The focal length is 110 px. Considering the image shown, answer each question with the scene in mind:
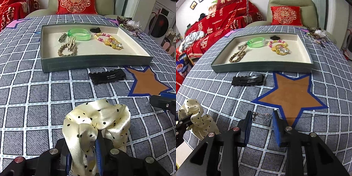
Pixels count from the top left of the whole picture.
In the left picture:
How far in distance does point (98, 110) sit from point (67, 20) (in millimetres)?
510

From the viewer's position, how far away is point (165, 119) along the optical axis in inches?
7.51

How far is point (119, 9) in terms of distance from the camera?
119.5cm

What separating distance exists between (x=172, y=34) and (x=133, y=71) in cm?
226.8

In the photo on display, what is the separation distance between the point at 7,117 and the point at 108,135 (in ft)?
0.52

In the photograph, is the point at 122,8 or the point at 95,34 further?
the point at 122,8

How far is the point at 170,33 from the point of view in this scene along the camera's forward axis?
1630 millimetres

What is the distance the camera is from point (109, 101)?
7.80 inches

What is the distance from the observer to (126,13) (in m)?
1.21

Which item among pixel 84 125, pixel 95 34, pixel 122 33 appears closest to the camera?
pixel 84 125

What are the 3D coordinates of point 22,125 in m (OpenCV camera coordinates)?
(-0.098, 0.055, 0.145)

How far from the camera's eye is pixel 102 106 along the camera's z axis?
10.2cm

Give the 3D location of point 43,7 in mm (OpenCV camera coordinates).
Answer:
(-639, -1233, 1311)

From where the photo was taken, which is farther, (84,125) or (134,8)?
(134,8)

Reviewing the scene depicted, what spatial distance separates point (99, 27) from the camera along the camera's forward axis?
38.5 cm

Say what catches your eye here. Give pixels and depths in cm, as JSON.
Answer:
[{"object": "cream polka-dot scrunchie", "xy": [98, 120], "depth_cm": 9.8}]

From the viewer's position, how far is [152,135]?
0.543ft

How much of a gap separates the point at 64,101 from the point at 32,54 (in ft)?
0.54
